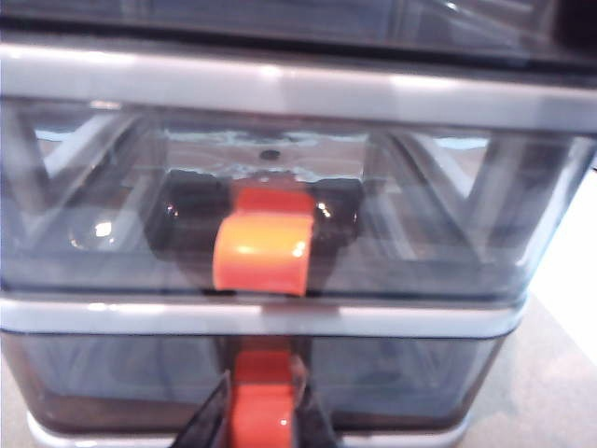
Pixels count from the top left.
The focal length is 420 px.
In the actual world, the spot at (108, 304) is how far from the drawer at (280, 89)? Give it in cm. Roughly is fine. Answer in JSON. -> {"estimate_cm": 6}
What's the distance from my viewpoint to the spot at (369, 291)? Give it in cm. Roughly is fine. Answer in JSON. -> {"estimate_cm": 10}
Please tell me the depth of the drawer at (280, 89) as seen from the camera. Give it in cm. Roughly is fine. Answer in JSON. -> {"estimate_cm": 7}
What distance separates the spot at (370, 89) from the camera? Give it in cm. Roughly is fine. Answer in JSON. -> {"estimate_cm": 7}
Between the spot at (370, 89) and the spot at (38, 234), what's the distance? Give it in cm. Roughly is fine. Answer in JSON. -> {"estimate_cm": 7}
What's the distance to the spot at (456, 68) from the camera position? Give it in cm. Roughly is fine. Answer in JSON. -> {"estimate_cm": 7}
quick q: the spot at (451, 116) under 16 cm from the cam? Answer in JSON. -> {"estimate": true}
Camera-to-spot at (162, 292) range? Give it in cm. Roughly is fine. Answer in JSON. -> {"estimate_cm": 9}
